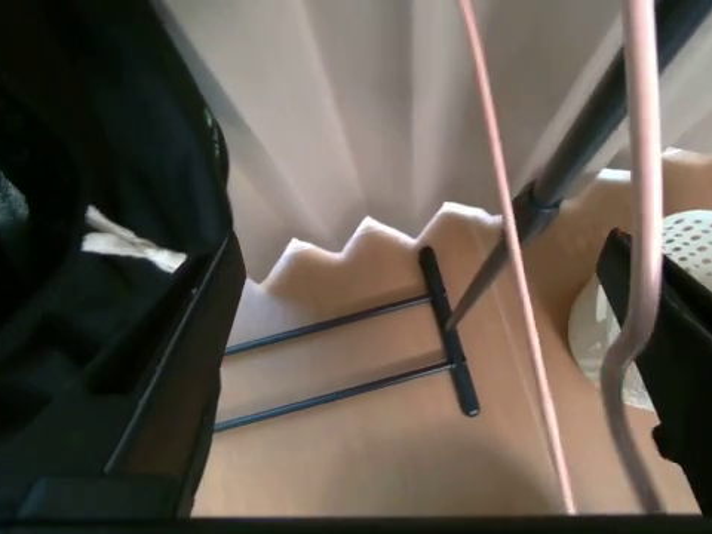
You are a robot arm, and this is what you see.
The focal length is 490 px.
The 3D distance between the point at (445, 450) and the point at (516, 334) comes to 299 mm.
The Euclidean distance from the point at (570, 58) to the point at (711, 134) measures 625 mm.
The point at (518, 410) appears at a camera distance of 1028 mm.
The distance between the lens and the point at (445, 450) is 1018 mm.
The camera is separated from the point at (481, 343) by 1075 mm.
